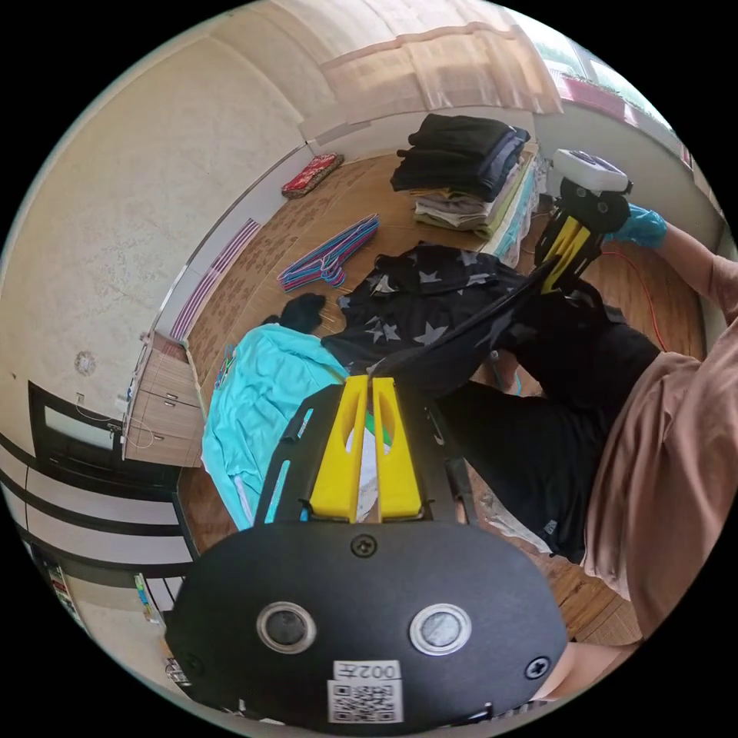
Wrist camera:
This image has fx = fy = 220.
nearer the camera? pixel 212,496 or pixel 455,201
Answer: pixel 455,201
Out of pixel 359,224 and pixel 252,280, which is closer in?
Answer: pixel 359,224
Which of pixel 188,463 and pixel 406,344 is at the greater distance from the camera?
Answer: pixel 188,463
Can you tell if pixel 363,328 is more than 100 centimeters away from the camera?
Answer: No.
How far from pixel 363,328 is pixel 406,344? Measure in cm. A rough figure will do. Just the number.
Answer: 15
